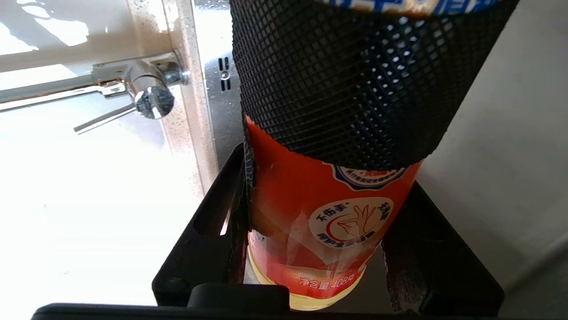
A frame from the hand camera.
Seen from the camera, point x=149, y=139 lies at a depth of 49.7 centimetres.
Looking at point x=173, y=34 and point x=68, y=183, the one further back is point x=68, y=183.
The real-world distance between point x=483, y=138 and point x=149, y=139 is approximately 48.1 centimetres.
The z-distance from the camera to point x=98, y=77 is 36.1 centimetres.
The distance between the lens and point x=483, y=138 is 29.2 centimetres.
